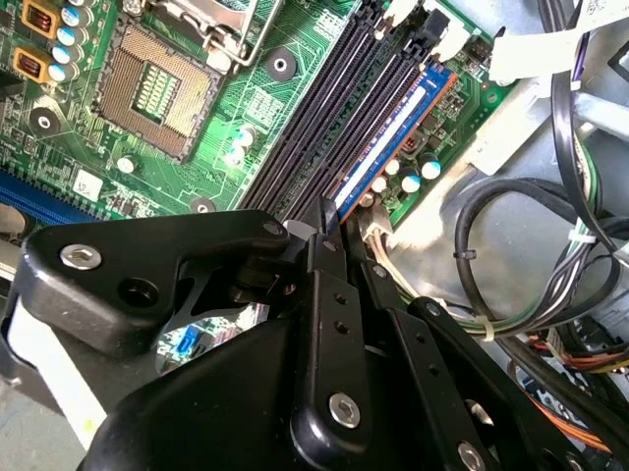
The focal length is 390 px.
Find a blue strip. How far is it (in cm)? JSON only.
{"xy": [27, 198], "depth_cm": 17.9}
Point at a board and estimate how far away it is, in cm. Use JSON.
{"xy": [69, 162], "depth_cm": 17.7}
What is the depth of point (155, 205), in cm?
18.5
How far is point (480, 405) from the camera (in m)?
0.093
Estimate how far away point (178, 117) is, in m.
0.162
